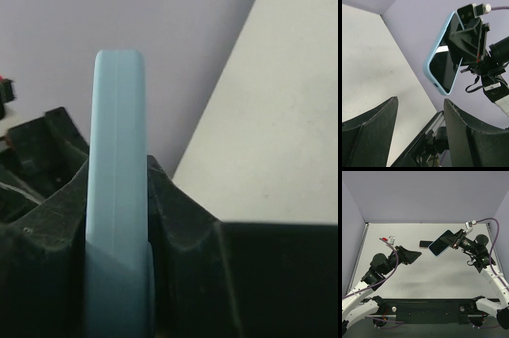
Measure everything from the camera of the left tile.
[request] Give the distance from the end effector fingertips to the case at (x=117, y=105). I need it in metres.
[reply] 0.059
